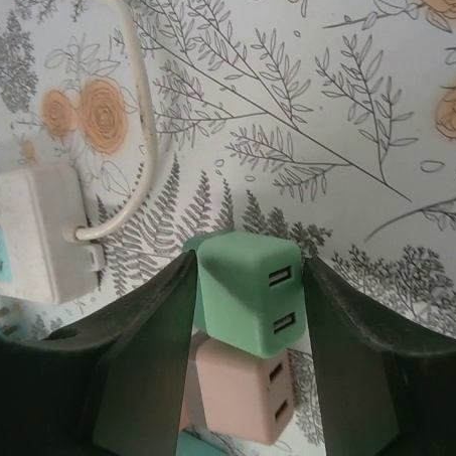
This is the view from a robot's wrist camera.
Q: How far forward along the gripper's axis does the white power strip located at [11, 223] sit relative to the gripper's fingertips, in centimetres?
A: 5.8 centimetres or so.
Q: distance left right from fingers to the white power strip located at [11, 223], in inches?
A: Looks like 5.4 inches to the left.
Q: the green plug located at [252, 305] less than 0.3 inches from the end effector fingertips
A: No
